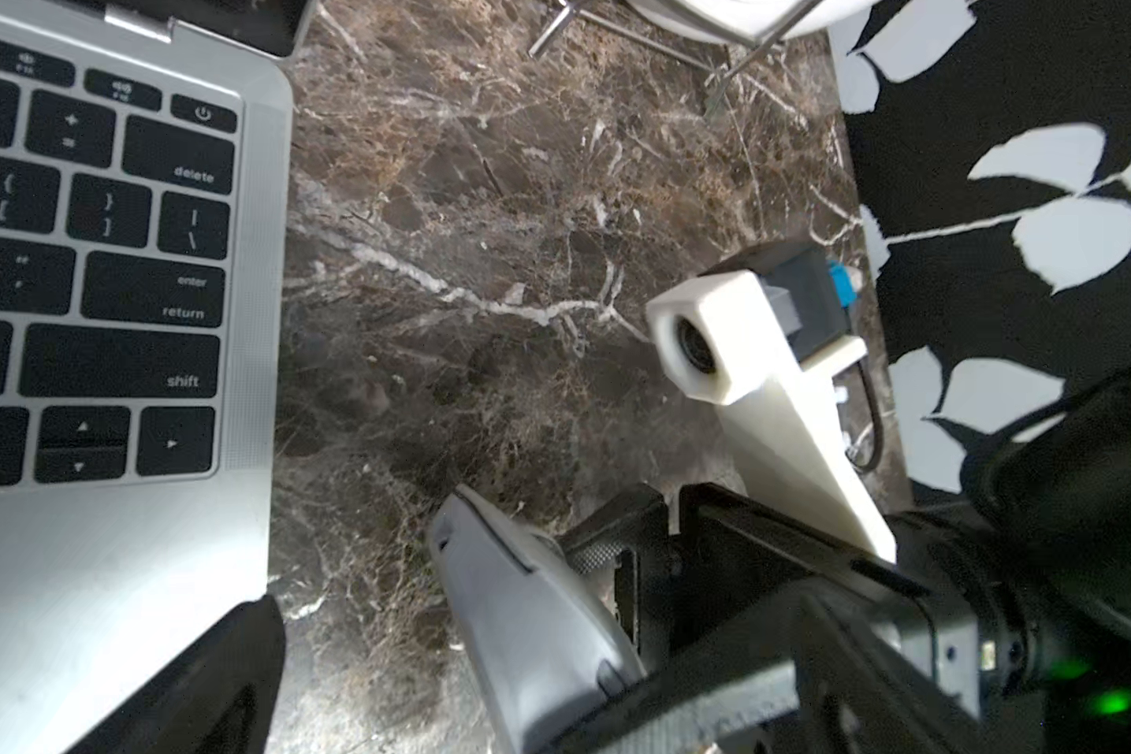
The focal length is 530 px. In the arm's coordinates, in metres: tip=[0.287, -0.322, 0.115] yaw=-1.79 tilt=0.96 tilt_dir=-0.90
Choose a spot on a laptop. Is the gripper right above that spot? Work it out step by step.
Laptop: at (46, 22)
Spot straight below the gripper: (450, 591)
Error right in the image ~ -0.085 m
Error up in the image ~ 0.129 m
Image right, in the arm's axes = (cos(yaw), sin(yaw)) = (cos(-1.79), sin(-1.79)) = (-0.217, -0.976)
Image up, in the arm's axes = (-sin(yaw), cos(yaw)) = (0.976, -0.217)
Move = error right * image right + error up * image up = -0.085 * (-0.217, -0.976) + 0.129 * (0.976, -0.217) = (0.144, 0.055) m
Target = tip + move = (0.287, -0.322) + (0.144, 0.055) = (0.431, -0.267) m
Distance to move = sqrt(0.144**2 + 0.055**2) = 0.154 m
Lined up (within 0.02 m)? 0.154 >= 0.02, so no
